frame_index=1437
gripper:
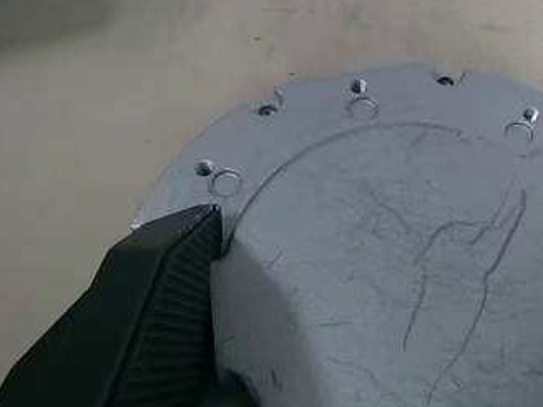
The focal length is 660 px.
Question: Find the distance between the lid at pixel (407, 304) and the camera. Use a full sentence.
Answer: From where the picture was taken, the lid at pixel (407, 304) is about 90 millimeters away.

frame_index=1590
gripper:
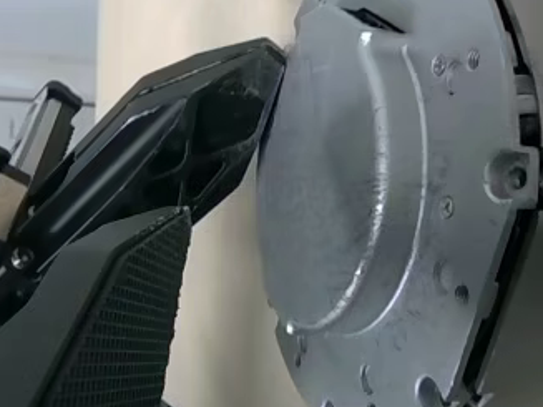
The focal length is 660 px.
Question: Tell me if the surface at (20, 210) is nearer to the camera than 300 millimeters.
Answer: yes

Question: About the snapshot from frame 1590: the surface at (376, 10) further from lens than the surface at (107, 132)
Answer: no

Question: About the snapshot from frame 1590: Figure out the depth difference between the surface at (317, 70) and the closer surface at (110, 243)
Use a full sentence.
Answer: Relative to the camera, the surface at (317, 70) is deeper than the surface at (110, 243) by 27 millimeters.

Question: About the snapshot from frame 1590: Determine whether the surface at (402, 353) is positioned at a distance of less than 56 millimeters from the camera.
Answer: no

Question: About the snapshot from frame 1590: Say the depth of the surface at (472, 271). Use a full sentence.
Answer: The surface at (472, 271) has a depth from the camera of 80 millimeters.

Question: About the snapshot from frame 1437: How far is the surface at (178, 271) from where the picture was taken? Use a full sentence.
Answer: Judging by eye, the surface at (178, 271) is 81 millimeters from the camera.

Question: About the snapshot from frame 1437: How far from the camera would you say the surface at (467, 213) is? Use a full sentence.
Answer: The surface at (467, 213) is at a depth of 95 millimeters.

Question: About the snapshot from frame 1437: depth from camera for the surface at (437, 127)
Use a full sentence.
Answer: The surface at (437, 127) sits 104 millimeters from the camera.

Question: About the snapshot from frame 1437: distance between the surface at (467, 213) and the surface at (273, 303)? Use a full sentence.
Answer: From the surface at (467, 213) to the surface at (273, 303) it is 31 millimeters.

